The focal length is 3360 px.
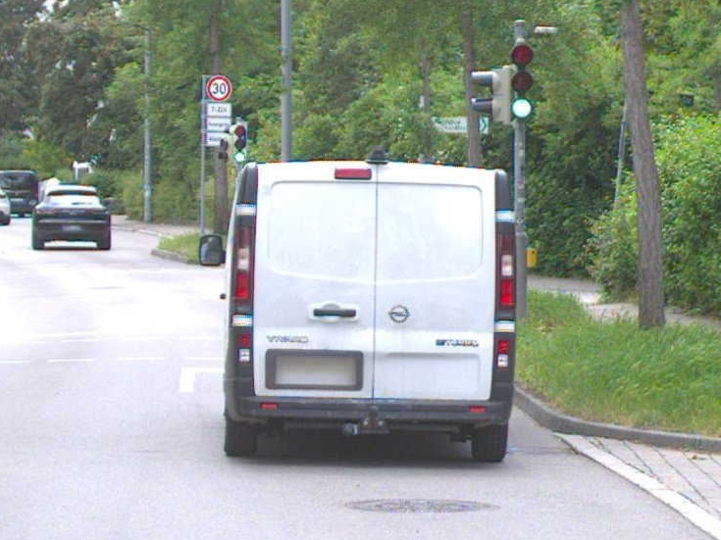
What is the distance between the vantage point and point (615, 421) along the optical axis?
80.1ft

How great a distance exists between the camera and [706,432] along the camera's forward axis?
75.6 ft

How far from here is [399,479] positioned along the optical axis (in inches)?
784

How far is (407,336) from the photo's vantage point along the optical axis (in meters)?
20.7

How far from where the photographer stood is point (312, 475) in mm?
19937

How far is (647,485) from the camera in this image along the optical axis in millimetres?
19613

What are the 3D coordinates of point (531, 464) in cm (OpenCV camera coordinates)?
(108, 122, 2122)

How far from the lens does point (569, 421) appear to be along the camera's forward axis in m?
25.3

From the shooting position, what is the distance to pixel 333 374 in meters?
20.7

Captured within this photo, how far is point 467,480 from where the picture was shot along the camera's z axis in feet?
65.5

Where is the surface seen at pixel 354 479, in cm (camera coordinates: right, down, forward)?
(-3, 123, 1981)
